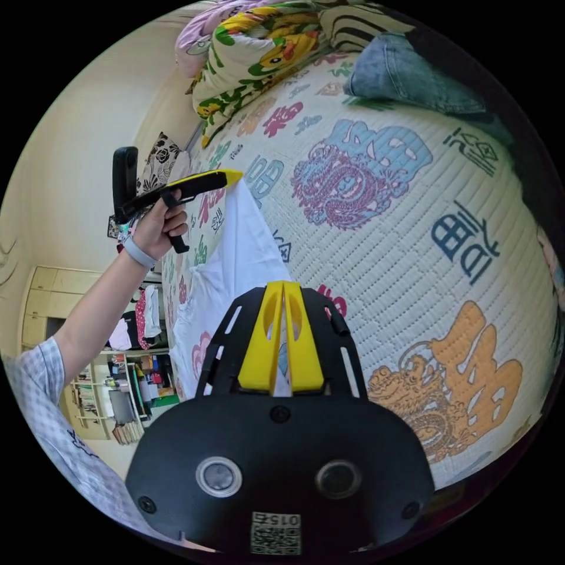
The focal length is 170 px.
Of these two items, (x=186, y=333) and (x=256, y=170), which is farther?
(x=186, y=333)

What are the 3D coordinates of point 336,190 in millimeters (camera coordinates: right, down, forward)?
(65, -118, 177)

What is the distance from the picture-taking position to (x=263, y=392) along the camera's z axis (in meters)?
0.06

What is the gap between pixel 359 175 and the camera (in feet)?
0.52

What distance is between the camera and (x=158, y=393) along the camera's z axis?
5.370 feet

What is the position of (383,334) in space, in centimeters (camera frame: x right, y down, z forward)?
(9.6, 4.5, 13.9)

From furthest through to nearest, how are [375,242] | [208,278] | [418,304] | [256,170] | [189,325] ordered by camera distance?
1. [189,325]
2. [208,278]
3. [256,170]
4. [375,242]
5. [418,304]

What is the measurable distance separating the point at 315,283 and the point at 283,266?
57 millimetres

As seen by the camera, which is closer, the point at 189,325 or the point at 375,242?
the point at 375,242

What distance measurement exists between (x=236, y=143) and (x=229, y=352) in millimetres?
601

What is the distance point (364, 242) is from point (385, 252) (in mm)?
24

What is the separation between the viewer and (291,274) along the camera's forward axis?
0.22 meters

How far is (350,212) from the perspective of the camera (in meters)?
0.17

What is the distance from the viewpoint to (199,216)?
1.653ft

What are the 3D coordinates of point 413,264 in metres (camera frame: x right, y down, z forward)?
(0.119, -0.021, 0.124)

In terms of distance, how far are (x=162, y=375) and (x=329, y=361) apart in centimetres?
285.8

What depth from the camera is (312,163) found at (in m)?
0.20

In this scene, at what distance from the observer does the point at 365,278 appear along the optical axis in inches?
6.07

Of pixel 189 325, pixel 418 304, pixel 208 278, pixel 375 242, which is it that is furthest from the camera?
pixel 189 325

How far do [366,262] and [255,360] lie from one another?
14.1 centimetres

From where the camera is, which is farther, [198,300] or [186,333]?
[186,333]

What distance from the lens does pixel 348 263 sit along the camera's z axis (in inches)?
6.56

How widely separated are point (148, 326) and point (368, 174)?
169.4cm
